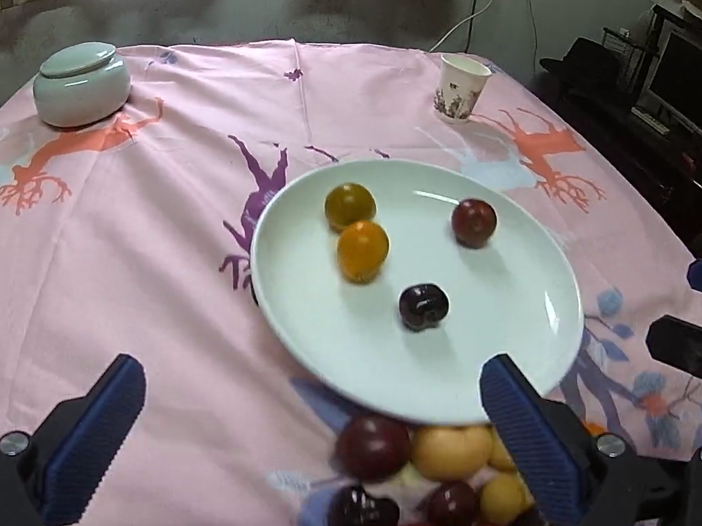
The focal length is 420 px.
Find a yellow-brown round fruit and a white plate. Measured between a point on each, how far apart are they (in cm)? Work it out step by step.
Yellow-brown round fruit: at (350, 203), depth ≈ 32.3 cm
White plate: at (512, 292), depth ≈ 31.2 cm
Difference in the image plane ≈ 15.2 cm
Depth difference = 32.3 − 31.2 = 1.1 cm
Distance = √(difference in the image plane² + depth difference²) = √(15.2² + 1.1²) = 15.2 cm
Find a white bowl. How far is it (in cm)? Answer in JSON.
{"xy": [82, 84], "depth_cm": 43.6}
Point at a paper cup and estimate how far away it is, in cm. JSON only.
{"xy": [464, 74], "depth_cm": 48.5}
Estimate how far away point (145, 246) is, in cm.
32.3
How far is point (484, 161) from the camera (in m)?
0.47
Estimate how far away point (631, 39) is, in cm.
103.9
